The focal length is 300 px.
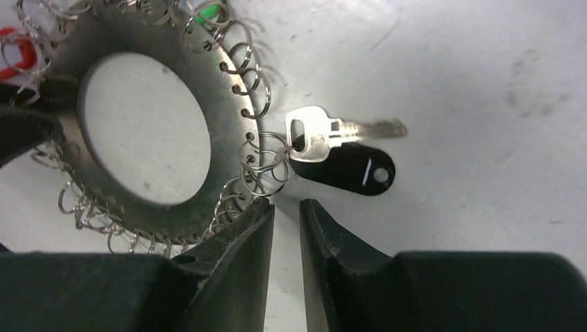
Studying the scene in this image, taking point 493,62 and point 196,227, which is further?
point 196,227

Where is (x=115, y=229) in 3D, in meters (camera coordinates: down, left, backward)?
(0.044, 0.118, -0.201)

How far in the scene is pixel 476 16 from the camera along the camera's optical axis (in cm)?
10.7

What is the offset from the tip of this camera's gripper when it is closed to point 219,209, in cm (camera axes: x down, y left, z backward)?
(0.6, 3.7, -1.8)

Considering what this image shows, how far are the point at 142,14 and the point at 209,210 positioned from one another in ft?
0.342

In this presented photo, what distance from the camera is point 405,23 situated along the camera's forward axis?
114 millimetres

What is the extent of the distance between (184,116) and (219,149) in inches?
0.99

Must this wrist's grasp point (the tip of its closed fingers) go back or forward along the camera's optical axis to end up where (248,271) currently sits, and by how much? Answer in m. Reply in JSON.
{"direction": "back", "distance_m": 0.060}

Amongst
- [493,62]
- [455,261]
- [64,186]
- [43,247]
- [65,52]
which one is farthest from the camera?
[43,247]

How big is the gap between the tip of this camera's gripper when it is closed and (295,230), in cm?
2.1

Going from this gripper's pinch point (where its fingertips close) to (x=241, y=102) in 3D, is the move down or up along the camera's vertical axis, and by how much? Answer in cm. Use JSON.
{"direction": "up", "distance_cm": 4.8}

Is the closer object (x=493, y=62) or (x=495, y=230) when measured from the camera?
(x=493, y=62)

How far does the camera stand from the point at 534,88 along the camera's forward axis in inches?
4.31

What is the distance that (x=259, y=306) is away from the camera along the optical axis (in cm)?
12.1

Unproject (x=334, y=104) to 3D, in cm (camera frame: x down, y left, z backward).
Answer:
(-2.7, -1.9, -13.2)

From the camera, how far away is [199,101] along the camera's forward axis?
5.90 inches

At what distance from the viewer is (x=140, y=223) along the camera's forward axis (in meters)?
0.191

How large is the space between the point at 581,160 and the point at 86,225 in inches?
10.88

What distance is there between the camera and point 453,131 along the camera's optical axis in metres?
0.122

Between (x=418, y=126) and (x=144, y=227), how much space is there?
6.72 inches

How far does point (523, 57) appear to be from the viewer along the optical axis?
4.22 inches

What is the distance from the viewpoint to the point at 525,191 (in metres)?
0.122

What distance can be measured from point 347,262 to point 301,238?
8.4 cm

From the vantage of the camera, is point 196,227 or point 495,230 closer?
point 495,230

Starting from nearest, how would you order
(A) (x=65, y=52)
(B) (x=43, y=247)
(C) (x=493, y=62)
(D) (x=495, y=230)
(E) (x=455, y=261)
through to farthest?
(E) (x=455, y=261), (C) (x=493, y=62), (D) (x=495, y=230), (A) (x=65, y=52), (B) (x=43, y=247)

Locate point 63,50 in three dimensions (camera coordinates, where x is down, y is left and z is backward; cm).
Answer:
(-6.3, 12.4, -16.2)

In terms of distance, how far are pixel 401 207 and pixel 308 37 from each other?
0.284 ft
